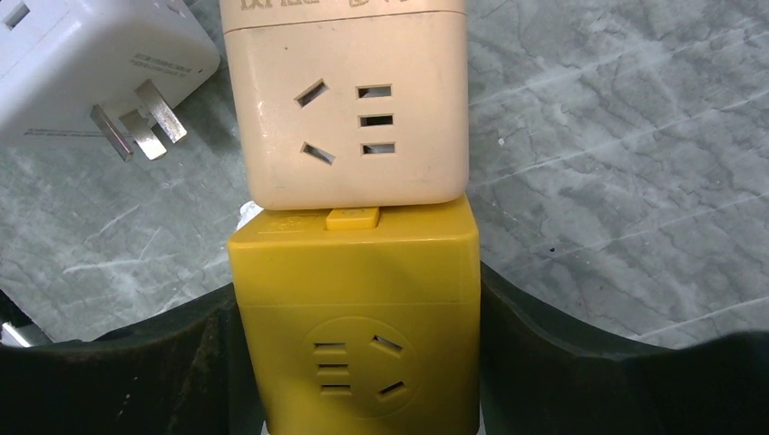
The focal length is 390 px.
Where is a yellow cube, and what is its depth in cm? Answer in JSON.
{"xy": [356, 278], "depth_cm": 8.7}
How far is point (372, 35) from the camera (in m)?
0.082
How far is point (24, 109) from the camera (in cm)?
10.2
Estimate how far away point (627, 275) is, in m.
0.148
